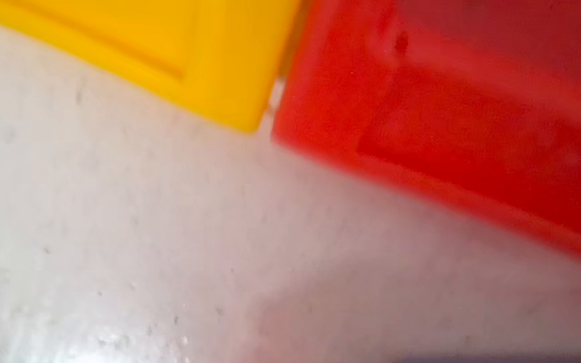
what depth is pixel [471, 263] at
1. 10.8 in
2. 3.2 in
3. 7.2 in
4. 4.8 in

4.

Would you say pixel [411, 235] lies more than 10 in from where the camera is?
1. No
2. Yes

1.

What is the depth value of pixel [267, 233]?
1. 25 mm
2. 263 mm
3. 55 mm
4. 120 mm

4.

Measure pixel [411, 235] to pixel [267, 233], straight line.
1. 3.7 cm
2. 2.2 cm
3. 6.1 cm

1.

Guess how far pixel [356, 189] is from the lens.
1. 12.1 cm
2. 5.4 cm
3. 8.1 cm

1.

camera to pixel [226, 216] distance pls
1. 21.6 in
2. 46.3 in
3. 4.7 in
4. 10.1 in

3.

